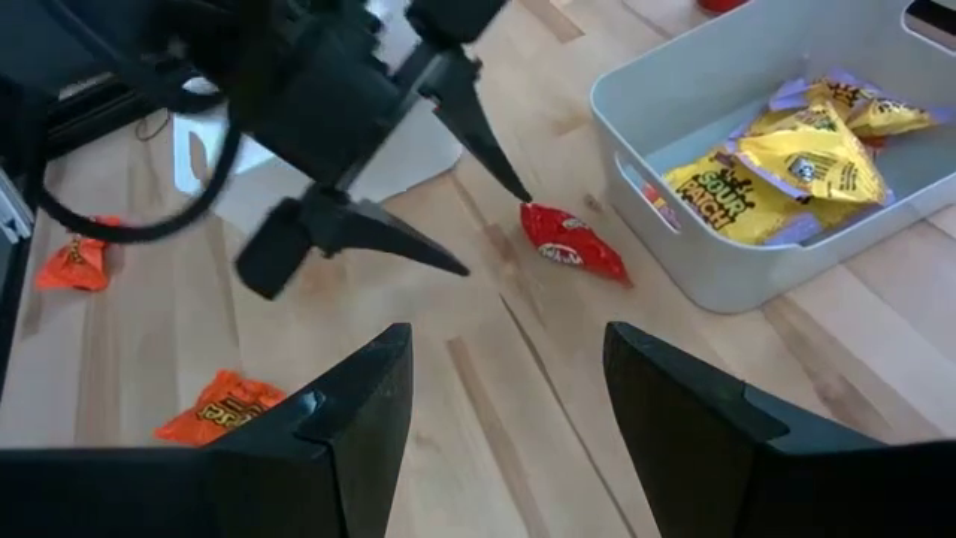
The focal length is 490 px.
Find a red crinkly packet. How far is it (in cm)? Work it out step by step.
Pixel: (565, 241)
Endpoints: (570, 263), (583, 225)
Apparent span = sqrt((583 - 570)**2 + (263 - 225)**2) = 40 px
Real span ~ 2.4 cm
Depth = focal length * real span / apparent span = 490 * 2.4 / 40 = 29.4 cm
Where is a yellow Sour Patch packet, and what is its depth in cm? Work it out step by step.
Pixel: (752, 214)
Endpoints: (683, 168), (799, 241)
Apparent span = sqrt((799 - 683)**2 + (241 - 168)**2) = 137 px
Real span ~ 7.6 cm
Depth = focal length * real span / apparent span = 490 * 7.6 / 137 = 27.2 cm
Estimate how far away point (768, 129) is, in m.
0.270
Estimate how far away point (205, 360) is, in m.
0.332
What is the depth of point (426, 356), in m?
0.296
